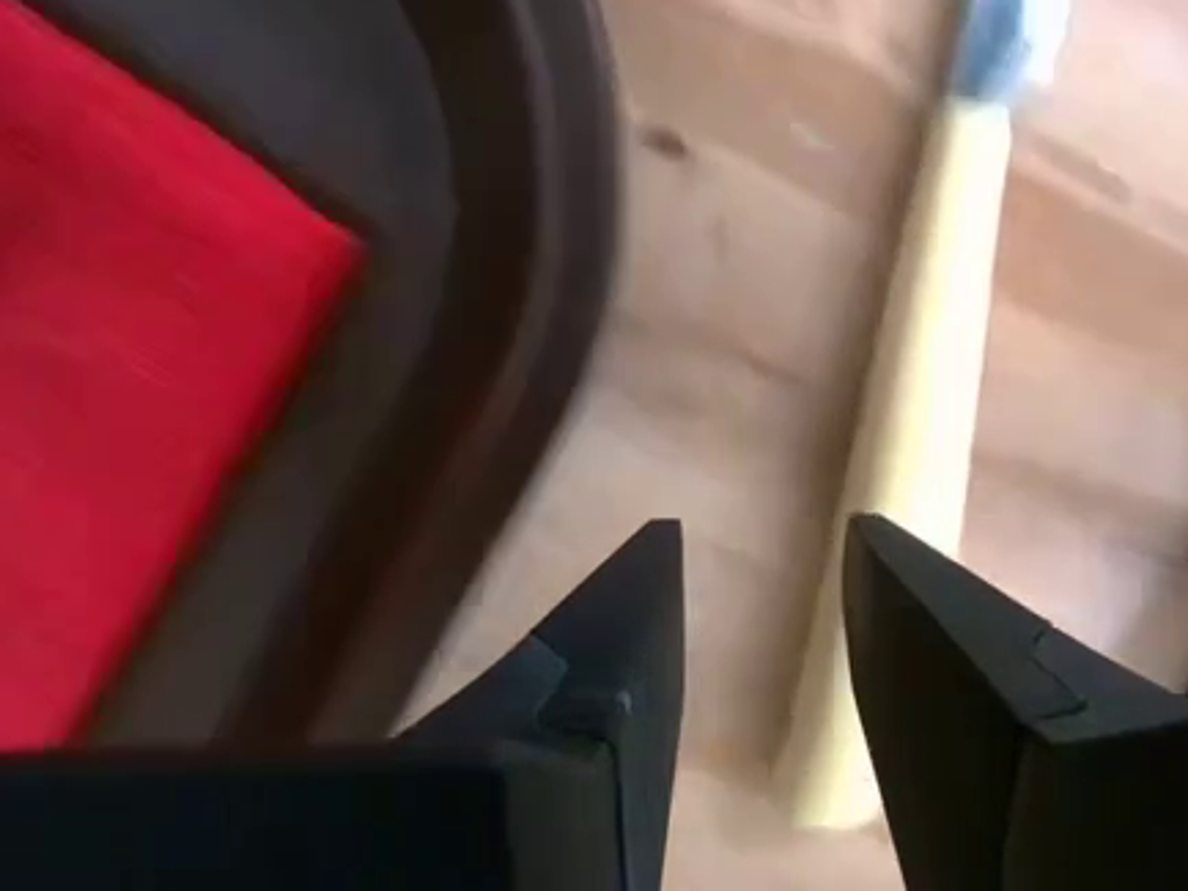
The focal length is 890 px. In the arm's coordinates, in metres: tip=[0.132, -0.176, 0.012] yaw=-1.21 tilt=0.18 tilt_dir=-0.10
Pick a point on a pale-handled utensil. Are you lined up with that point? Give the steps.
Pale-handled utensil: at (947, 316)
Going straight down, the gripper lands at: (726, 481)
Error right in the image ≈ 0.033 m
Error up in the image ≈ 0.026 m
Image right, in the arm's axes = (cos(yaw), sin(yaw)) = (cos(-1.21), sin(-1.21)) = (0.353, -0.936)
Image up, in the arm's axes = (-sin(yaw), cos(yaw)) = (0.936, 0.353)
Move = error right × image right + error up × image up = 0.033 × (0.353, -0.936) + 0.026 × (0.936, 0.353) = (0.036, -0.022) m
Goal = tip + move = (0.132, -0.176) + (0.036, -0.022) = (0.168, -0.198) m
Length of the move = √(0.036² + (-0.022)²) = 0.042 m
Lined up (within 0.02 m)? 0.042 ≥ 0.02, so no
